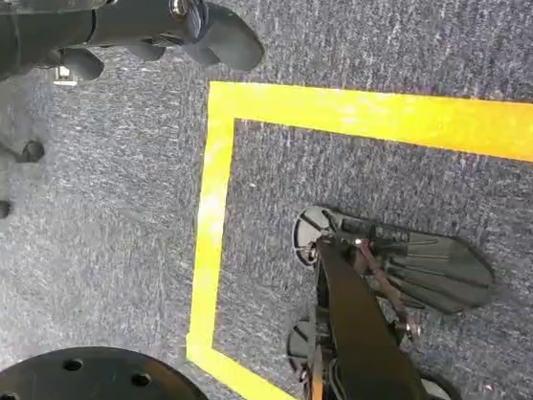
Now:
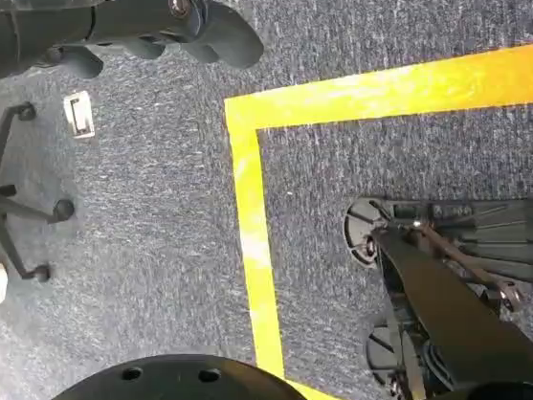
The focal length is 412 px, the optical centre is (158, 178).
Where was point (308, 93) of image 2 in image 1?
[291, 95]
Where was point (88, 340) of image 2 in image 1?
[36, 279]
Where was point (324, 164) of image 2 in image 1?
[290, 165]
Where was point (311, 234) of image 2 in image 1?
[263, 227]
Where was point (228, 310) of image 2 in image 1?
[173, 279]
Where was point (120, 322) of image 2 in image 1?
[69, 269]
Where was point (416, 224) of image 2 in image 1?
[357, 242]
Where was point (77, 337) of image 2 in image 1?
[26, 274]
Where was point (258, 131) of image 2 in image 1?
[236, 120]
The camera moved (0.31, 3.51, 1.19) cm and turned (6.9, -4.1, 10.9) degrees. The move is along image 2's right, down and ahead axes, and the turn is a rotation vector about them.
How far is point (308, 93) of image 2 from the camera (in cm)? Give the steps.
Same point in image 1: (291, 95)
Lens distortion: small
With the camera's turn undone = (291, 95) rotated by (-6.9, 4.1, -10.9) degrees = (307, 118)
Shift in y = 118 − 93 = 25 px
Pixels from centre = 118 − 178 = -60 px
Depth = (focal length × move down − pixels from centre × move ahead) ÷ shift = (412 × 3.51 − (-60) × 1.19) ÷ 25 = (1446.12 − (-71.4)) ÷ 25 = 1517.52 ÷ 25 = 60.7 cm
